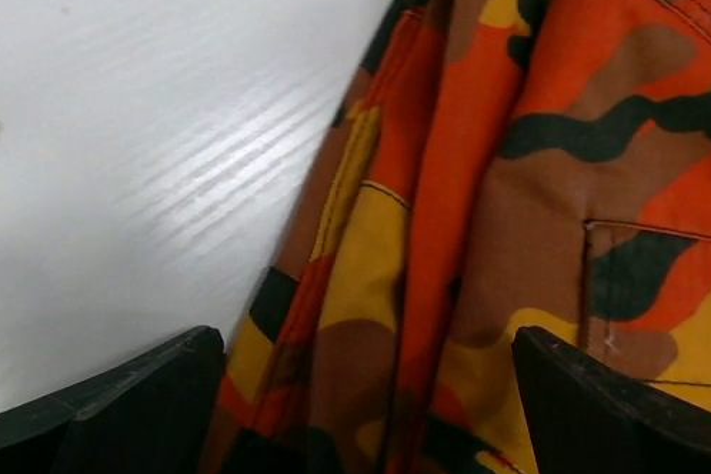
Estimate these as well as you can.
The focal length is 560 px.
Input: Must the end effector translate rightward to align with the orange camouflage garment @ <567, 207>? Yes or no?
Output: Yes
Input: Quick one: depth of the orange camouflage garment @ <567, 207> in cm? Roughly is fine.
Output: 15 centimetres
